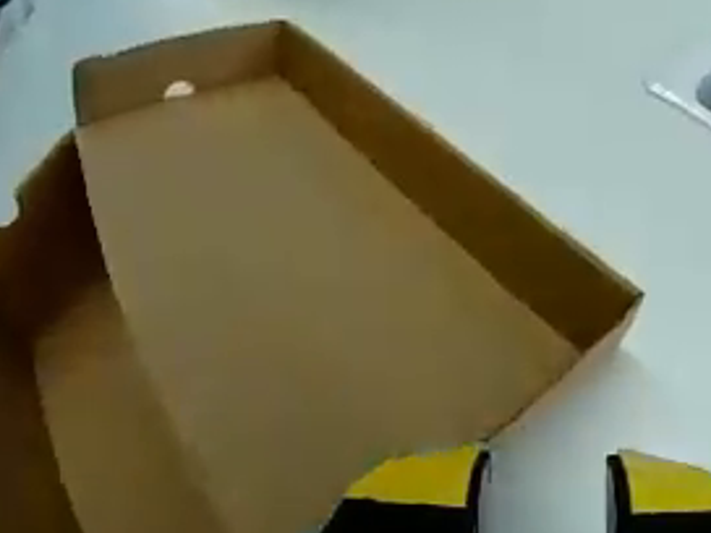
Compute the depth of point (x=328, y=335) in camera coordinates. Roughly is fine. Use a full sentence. The depth at point (x=328, y=335) is 0.22 meters.
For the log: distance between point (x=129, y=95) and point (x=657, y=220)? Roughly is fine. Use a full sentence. The real-world distance between point (x=129, y=95) and point (x=657, y=220) is approximately 0.32 meters.
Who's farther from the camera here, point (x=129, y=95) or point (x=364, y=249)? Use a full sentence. Between point (x=129, y=95) and point (x=364, y=249), the one lying at greater depth is point (x=129, y=95).
